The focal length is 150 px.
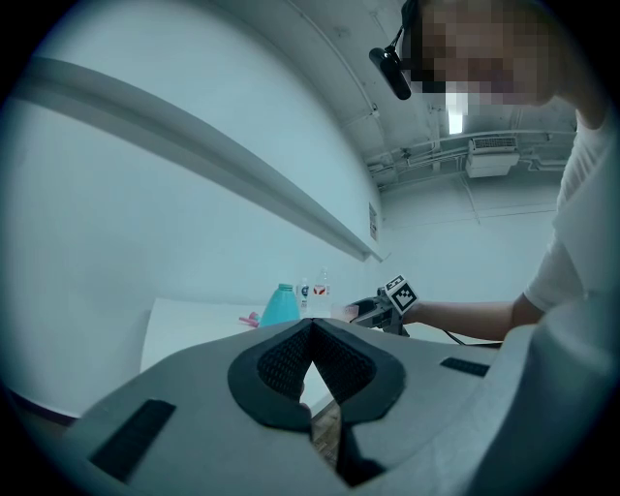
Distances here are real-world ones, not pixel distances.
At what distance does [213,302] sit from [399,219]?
10.030ft

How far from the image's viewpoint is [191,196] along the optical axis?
1.799 feet

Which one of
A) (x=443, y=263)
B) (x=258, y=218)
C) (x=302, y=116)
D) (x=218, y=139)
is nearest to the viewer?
(x=218, y=139)

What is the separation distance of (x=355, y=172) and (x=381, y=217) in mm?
1308

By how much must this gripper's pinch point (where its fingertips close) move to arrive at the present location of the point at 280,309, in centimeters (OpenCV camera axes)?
(-5.4, 4.6, 11.0)

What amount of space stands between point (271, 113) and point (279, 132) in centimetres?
14.9

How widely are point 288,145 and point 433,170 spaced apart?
3.007 metres

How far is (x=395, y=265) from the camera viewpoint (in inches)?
93.95

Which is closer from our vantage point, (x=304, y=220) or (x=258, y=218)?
(x=258, y=218)

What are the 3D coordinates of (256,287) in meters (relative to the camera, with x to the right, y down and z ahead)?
(-0.298, 0.224, 0.776)

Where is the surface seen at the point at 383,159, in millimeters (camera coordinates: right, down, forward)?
(1274, -1526, 2159)

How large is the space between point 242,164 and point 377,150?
2.326 m

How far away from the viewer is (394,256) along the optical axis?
2445 millimetres

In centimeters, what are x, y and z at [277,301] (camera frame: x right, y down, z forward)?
(-5.2, 8.9, 22.6)

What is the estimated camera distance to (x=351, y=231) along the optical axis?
1469 millimetres

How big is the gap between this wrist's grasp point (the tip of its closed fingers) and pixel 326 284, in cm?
52.4

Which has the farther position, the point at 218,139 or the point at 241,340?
the point at 218,139

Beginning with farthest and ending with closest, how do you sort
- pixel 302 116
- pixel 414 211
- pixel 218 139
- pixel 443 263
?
1. pixel 414 211
2. pixel 443 263
3. pixel 302 116
4. pixel 218 139

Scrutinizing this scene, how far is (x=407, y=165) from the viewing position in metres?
2.139

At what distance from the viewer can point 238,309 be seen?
1.824 ft

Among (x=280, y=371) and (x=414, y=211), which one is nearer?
(x=280, y=371)

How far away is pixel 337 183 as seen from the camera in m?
1.335

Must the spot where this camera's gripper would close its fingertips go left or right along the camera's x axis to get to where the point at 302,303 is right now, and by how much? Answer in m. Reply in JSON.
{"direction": "left", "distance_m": 0.042}

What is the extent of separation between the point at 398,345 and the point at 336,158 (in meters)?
1.680

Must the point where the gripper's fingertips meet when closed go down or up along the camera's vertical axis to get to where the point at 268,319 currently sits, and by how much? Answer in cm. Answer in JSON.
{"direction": "down", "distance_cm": 6.1}

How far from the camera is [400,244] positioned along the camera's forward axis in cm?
243.3

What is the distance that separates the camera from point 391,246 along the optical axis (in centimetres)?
253.1
